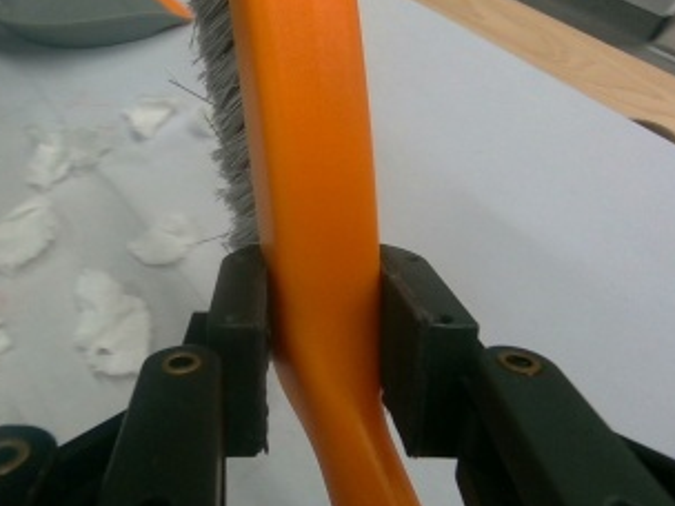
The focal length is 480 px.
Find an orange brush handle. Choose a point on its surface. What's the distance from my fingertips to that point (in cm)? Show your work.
Where the fingertips would meet: at (314, 287), depth ~ 11.2 cm
Orange brush handle: at (298, 41), depth ~ 8.1 cm
Ahead = object depth - fingertip depth = 8.1 - 11.2 = -3.1 cm
Right of the fingertips ~ -0.5 cm
Down from the fingertips ~ -4.3 cm
Distance = sqrt(ahead**2 + right**2 + down**2) = sqrt((-3.1)**2 + (-0.5)**2 + (-4.3)**2) = 5.3 cm
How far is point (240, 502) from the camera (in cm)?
20.4
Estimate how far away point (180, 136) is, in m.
0.329
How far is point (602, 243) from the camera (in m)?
0.267
